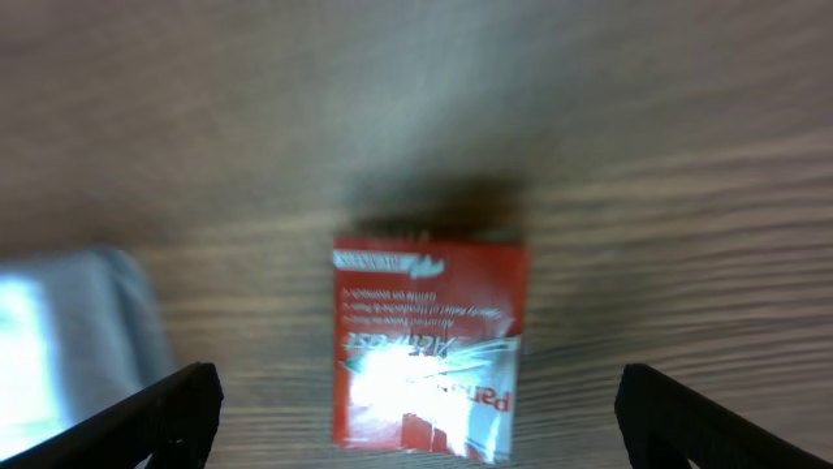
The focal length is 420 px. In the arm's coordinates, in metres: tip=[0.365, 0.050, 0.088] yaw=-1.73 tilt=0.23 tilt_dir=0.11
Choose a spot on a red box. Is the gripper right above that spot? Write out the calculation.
Red box: pixel (430, 293)
Where the gripper would land: (423, 295)
Offset right in the picture ≈ 0.002 m
Offset up in the picture ≈ 0.000 m
Picture right, in the arm's axes = (cos(yaw), sin(yaw)) = (cos(-1.73), sin(-1.73)) = (-0.159, -0.987)
Picture up, in the arm's axes = (-sin(yaw), cos(yaw)) = (0.987, -0.159)
Move = offset right · picture right + offset up · picture up = 0.002 · (-0.159, -0.987) + 0.000 · (0.987, -0.159) = (0.000, -0.002) m
Target = tip + move = (0.365, 0.050) + (0.000, -0.002) = (0.365, 0.048) m
Length of the move = √(0.000² + (-0.002)²) = 0.002 m
Lined up (within 0.02 m)? 0.002 < 0.02, so yes
